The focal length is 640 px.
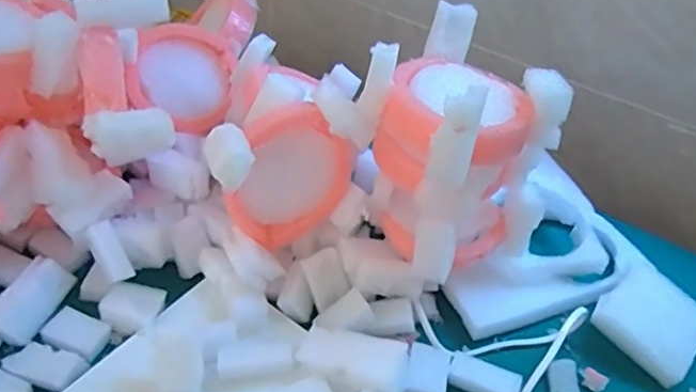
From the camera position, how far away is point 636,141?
69.6 cm

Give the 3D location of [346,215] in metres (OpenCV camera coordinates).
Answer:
(-0.001, 0.015, 0.497)

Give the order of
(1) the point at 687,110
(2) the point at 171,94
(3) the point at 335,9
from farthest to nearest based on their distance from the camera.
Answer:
(3) the point at 335,9
(1) the point at 687,110
(2) the point at 171,94

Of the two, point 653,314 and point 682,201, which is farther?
point 682,201

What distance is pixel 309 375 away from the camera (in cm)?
44.0

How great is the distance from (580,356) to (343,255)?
195mm

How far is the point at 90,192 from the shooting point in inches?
18.58

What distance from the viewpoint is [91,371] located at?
44.1 centimetres

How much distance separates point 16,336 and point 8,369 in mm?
26

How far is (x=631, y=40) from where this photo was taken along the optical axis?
0.65 metres

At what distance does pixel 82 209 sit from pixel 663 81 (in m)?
0.56

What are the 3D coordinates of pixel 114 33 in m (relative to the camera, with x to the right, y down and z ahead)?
(-0.171, -0.119, 0.470)

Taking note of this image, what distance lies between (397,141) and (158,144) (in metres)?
0.17

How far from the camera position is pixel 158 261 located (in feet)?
1.64

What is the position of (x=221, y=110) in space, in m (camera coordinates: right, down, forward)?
(-0.114, -0.077, 0.576)

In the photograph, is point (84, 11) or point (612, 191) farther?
point (612, 191)

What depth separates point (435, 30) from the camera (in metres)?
0.47

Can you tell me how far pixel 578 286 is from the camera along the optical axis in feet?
1.72

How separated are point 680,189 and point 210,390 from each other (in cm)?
53.6

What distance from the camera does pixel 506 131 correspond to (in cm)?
40.8

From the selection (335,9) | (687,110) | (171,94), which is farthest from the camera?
(335,9)

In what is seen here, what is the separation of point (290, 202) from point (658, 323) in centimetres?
28.9

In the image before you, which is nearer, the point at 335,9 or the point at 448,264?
the point at 448,264
